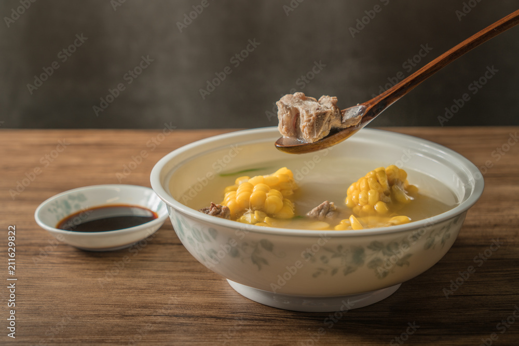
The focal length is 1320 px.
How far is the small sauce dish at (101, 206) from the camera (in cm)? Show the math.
Edge pixels: (35, 221), (168, 213)
Real span ≈ 9.1 cm
Span in the image = √((168 - 35)² + (221 - 213)²) = 133 px
Depth = focal length × real span / span in the image = 1320 × 9.1 / 133 = 90.3 cm
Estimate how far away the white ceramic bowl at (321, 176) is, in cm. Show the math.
Edge pixels: (150, 180), (484, 186)
Real span ≈ 20.1 cm
Span in the image = √((484 - 150)² + (186 - 180)²) = 334 px
Depth = focal length × real span / span in the image = 1320 × 20.1 / 334 = 79.4 cm
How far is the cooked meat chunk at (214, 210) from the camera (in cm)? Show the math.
Edge pixels: (199, 209), (229, 218)
Real span ≈ 2.0 cm
Span in the image = √((229 - 199)² + (218 - 209)²) = 31 px
Depth = focal length × real span / span in the image = 1320 × 2.0 / 31 = 85.2 cm
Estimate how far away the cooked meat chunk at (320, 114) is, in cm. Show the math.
Edge pixels: (276, 104), (363, 114)
Real span ≈ 5.8 cm
Span in the image = √((363 - 276)² + (114 - 104)²) = 88 px
Depth = focal length × real span / span in the image = 1320 × 5.8 / 88 = 87.0 cm
